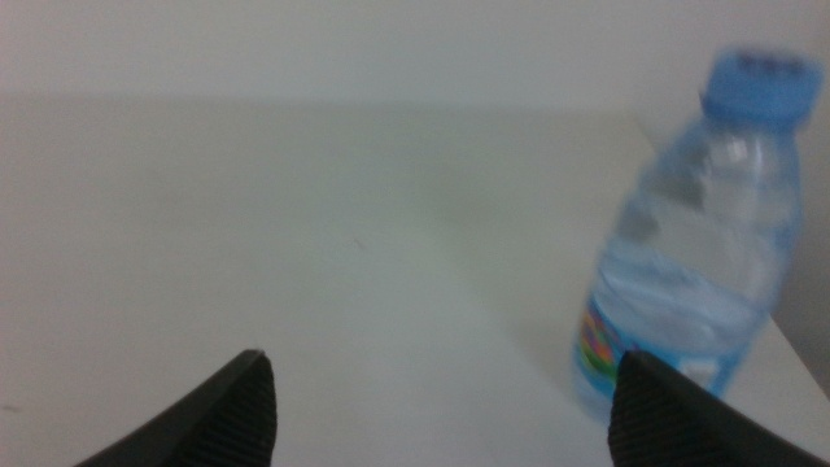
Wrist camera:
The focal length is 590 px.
Work out how far left or right the blue cap is from the claw. I need it in mm.
Something like 88 millimeters right.
Must the end effector translate rightward to align with the bottle? (Y/N)
Y.
Tell me whether the blue cap is above or below the gripper axis in the wrist view, and how far. I need it in mm.
Go 54 millimeters up.
